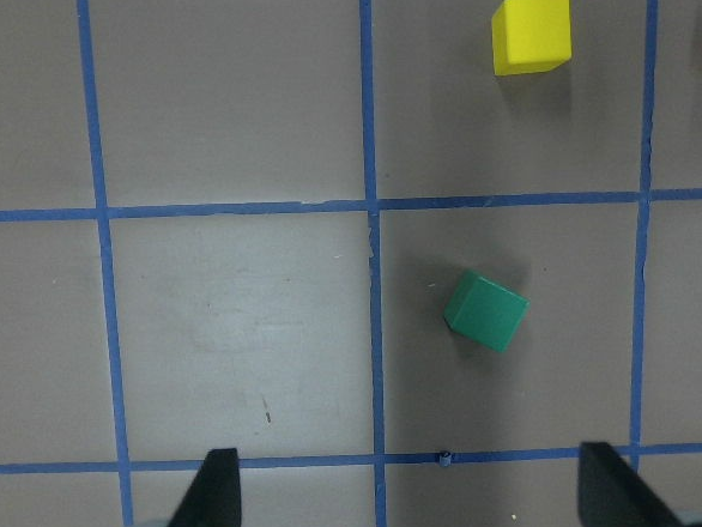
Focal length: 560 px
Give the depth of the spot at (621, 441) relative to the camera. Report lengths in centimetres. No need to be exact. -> Approximately 52 cm.
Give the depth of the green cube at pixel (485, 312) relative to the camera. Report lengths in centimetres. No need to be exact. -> Approximately 45 cm.
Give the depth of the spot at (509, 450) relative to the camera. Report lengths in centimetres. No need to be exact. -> Approximately 52 cm.
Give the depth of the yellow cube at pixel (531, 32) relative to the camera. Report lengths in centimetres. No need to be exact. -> Approximately 42 cm.
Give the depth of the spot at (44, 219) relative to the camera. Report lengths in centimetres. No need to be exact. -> Approximately 50 cm.
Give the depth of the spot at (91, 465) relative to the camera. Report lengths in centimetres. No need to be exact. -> Approximately 53 cm.
